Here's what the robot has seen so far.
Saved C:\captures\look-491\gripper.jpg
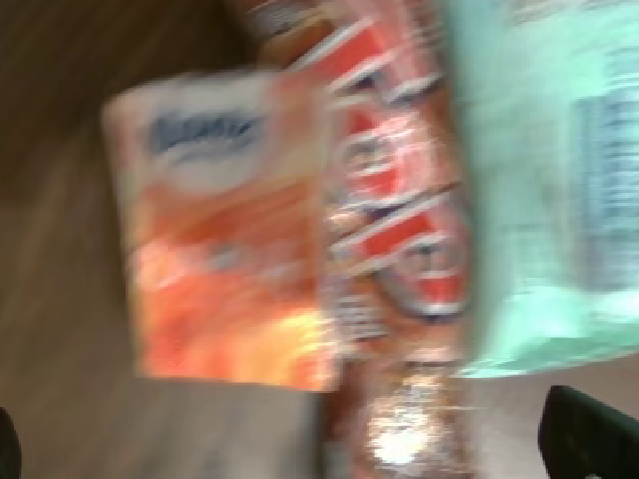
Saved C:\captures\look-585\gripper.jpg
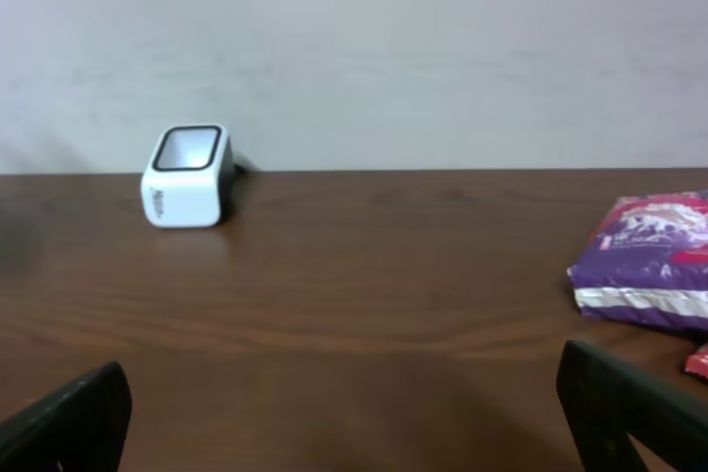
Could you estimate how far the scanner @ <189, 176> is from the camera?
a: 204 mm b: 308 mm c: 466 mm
c
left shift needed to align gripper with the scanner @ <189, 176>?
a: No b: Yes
b
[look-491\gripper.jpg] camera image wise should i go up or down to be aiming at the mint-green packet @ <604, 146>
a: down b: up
b
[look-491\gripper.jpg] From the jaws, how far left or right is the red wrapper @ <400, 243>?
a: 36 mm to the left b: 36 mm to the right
b
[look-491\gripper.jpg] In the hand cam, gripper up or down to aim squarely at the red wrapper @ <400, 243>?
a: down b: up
b
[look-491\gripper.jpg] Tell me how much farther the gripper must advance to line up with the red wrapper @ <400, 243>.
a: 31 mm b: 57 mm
b
